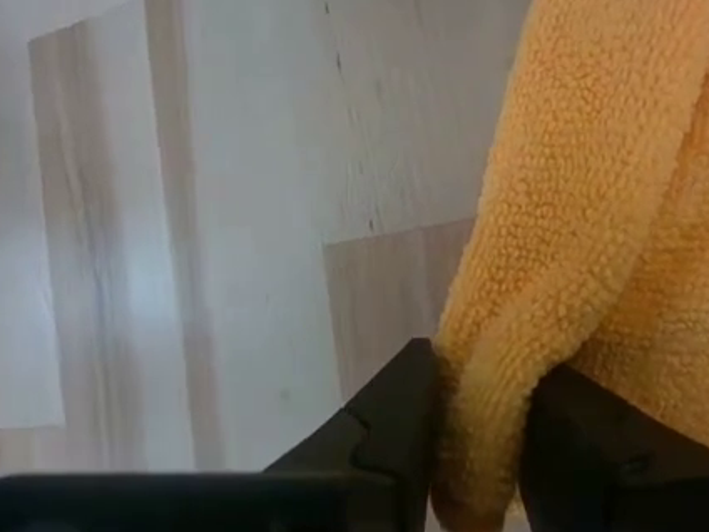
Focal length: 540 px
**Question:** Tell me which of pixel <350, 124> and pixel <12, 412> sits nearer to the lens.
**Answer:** pixel <350, 124>

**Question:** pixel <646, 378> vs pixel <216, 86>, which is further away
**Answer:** pixel <216, 86>

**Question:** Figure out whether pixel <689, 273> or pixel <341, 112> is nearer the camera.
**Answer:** pixel <689, 273>

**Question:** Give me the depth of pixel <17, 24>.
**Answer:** 0.157 m

